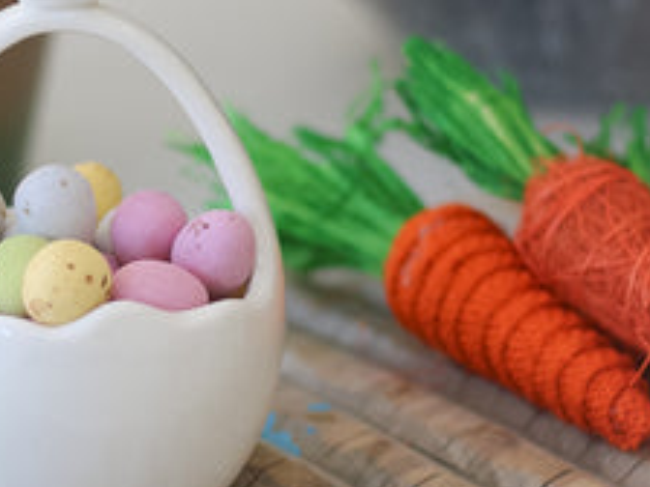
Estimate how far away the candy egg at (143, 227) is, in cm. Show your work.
Edges: (110, 221), (187, 221)
Actual span: about 2.0 cm
Apparent span = 187 - 110 = 77 px
Focal length: about 2270 px
Distance = focal length * actual span / apparent span = 2270 * 2.0 / 77 = 59.0 cm
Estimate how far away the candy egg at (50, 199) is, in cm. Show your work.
Edges: (12, 204), (96, 204)
Actual span: about 2.1 cm
Apparent span = 96 - 12 = 84 px
Distance = focal length * actual span / apparent span = 2270 * 2.1 / 84 = 56.8 cm
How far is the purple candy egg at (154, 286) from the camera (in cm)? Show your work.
Edges: (113, 277), (209, 297)
Actual span: about 2.5 cm
Apparent span = sqrt((209 - 113)^2 + (297 - 277)^2) = 98 px
Distance = focal length * actual span / apparent span = 2270 * 2.5 / 98 = 57.9 cm
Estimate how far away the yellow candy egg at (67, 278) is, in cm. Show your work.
Edges: (22, 283), (112, 283)
Actual span: about 2.2 cm
Apparent span = 112 - 22 = 90 px
Distance = focal length * actual span / apparent span = 2270 * 2.2 / 90 = 55.5 cm
